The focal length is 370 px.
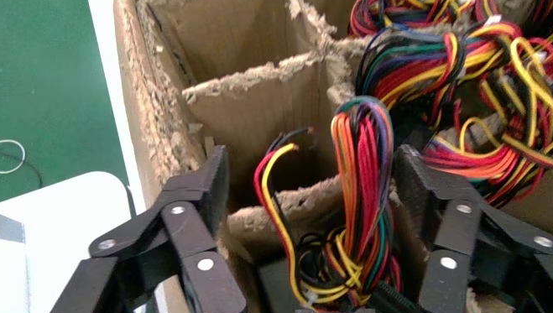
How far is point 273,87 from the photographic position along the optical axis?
257 millimetres

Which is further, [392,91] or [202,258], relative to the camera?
[392,91]

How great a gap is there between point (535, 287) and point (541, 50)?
0.506 feet

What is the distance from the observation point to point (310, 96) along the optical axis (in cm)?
27.2

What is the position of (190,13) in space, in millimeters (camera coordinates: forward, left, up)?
(285, 67, 112)

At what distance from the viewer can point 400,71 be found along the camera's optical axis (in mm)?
200

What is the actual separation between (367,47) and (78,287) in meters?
0.196

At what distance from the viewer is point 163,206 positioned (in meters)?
0.116

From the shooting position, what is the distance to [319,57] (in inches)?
9.69

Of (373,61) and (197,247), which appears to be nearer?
(197,247)

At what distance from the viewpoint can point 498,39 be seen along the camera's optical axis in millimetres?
191

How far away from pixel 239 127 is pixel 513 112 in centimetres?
18.2

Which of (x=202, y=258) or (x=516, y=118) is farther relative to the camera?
(x=516, y=118)

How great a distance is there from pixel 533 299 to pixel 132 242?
4.17 inches

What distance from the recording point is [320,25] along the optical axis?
24.4 cm

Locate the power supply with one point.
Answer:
[282,289]

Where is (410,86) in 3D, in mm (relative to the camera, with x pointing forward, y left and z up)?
(201, -75, 39)

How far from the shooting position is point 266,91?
25.7 centimetres
